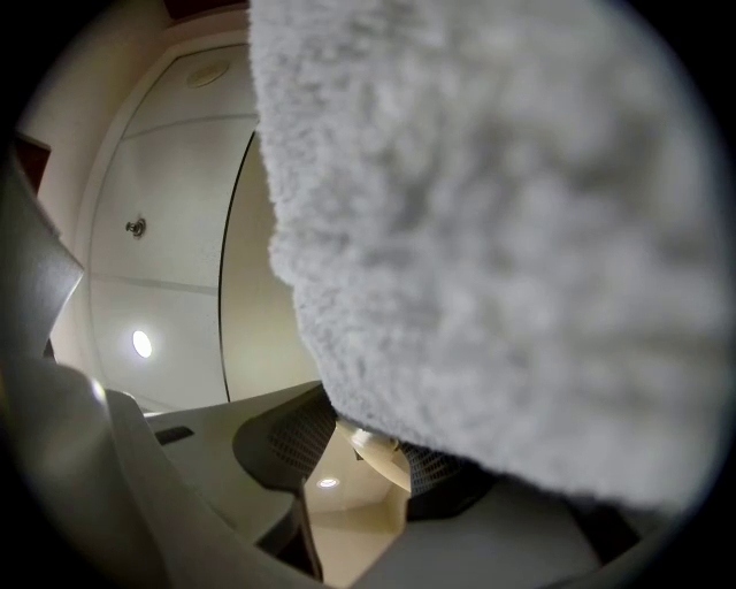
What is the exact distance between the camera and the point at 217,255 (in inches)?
16.89

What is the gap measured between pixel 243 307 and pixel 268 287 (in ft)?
0.257

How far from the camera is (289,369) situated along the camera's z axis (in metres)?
0.389

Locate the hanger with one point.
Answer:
(385,451)

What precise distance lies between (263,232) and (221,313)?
0.211 metres

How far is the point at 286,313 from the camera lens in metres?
0.373

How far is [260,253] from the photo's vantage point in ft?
1.119

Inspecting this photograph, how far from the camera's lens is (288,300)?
371 mm

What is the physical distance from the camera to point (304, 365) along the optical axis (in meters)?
0.398

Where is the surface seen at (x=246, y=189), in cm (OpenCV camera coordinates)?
(-28.1, -24.5, 30.9)

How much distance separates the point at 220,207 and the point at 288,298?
1.207 ft

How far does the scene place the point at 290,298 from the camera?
1.220 feet

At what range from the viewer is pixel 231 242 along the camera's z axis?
31.8 centimetres

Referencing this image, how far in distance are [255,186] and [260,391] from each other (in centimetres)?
50.0

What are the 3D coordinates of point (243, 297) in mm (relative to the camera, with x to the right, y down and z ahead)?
(-286, 1, 341)
